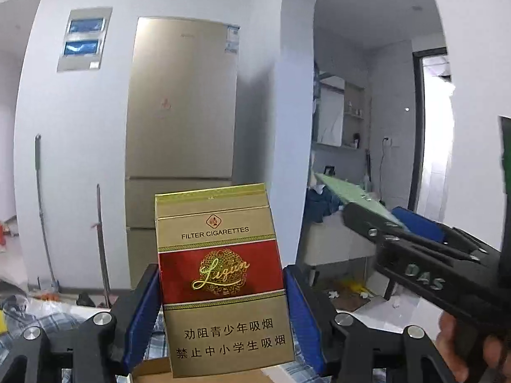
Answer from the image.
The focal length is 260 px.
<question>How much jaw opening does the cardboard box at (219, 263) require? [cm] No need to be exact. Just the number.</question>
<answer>5</answer>
